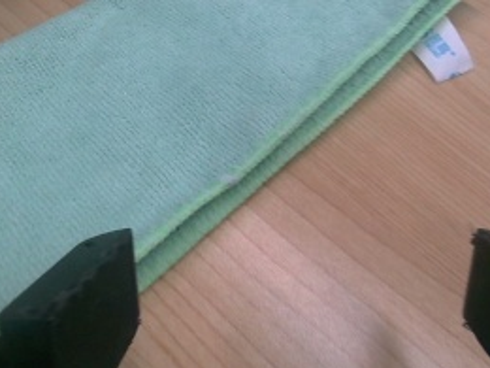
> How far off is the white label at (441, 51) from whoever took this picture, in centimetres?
18.2 cm
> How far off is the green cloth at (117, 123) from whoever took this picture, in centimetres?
16.3 cm
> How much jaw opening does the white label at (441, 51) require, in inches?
0.8 in
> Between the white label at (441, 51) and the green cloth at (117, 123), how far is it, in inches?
5.7 in
